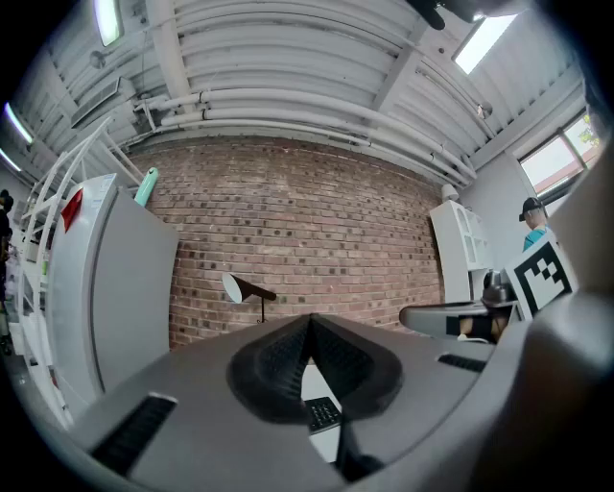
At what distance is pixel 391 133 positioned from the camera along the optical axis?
1123mm

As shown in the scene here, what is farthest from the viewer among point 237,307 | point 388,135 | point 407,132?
point 388,135

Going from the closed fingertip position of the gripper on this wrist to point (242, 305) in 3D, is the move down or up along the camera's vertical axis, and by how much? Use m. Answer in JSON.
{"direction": "down", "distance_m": 0.288}

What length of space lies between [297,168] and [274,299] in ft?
3.258

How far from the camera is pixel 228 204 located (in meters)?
0.900

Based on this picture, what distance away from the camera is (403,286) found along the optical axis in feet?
3.297

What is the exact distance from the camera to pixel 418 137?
1045mm

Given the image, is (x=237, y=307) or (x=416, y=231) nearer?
(x=237, y=307)

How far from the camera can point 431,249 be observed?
1.193 metres

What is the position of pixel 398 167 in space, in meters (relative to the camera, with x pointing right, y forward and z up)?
(1.096, 1.455, 0.938)

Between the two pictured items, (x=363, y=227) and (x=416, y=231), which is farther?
(x=416, y=231)

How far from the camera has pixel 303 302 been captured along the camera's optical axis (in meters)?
0.833

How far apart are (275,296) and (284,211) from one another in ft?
1.805

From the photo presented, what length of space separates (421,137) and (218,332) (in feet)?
7.654

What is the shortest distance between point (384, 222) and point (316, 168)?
0.734 m

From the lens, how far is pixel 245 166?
100.8 cm

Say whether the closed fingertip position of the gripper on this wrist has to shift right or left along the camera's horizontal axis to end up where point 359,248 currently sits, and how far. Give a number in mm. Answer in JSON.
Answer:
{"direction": "right", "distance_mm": 366}

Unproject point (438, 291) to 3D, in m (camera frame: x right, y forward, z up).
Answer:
(1.268, 1.082, -0.446)

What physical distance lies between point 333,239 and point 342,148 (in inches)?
40.65

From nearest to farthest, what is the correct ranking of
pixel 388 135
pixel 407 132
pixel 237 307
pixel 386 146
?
pixel 237 307
pixel 407 132
pixel 388 135
pixel 386 146

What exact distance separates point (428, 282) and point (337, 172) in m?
1.291

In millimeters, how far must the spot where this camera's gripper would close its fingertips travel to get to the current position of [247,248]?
831

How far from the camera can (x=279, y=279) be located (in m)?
0.842

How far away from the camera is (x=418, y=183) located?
1.472 meters

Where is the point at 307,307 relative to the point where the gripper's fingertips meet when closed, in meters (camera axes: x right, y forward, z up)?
(-0.008, 0.717, -0.321)

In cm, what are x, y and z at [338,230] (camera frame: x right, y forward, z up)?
(21.9, 101.5, 11.0)

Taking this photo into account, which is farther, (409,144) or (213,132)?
(409,144)
